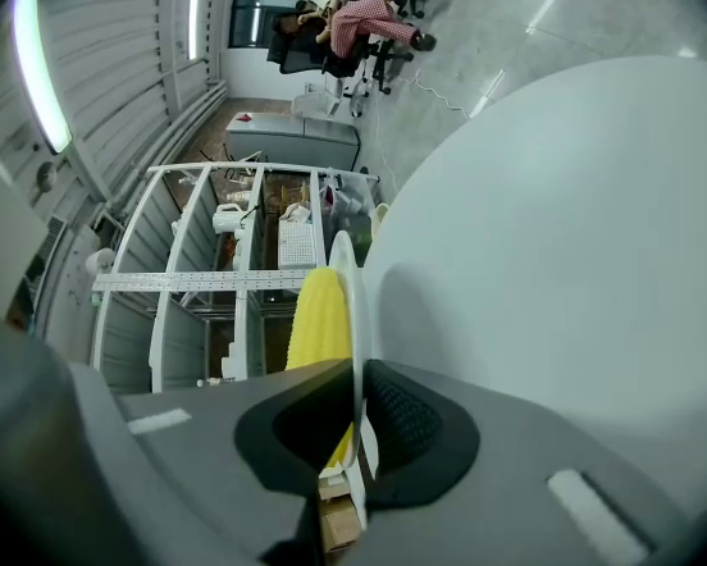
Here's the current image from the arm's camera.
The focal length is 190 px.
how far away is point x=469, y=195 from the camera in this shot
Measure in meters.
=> Approximately 0.088 meters
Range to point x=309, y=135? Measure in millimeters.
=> Approximately 1688 millimeters
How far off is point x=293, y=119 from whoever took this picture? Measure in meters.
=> Approximately 1.748 meters
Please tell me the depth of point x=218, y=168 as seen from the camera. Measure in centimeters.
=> Approximately 114.8 centimeters
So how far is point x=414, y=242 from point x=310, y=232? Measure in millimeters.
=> Approximately 1085 millimeters
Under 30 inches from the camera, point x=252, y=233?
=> Nope
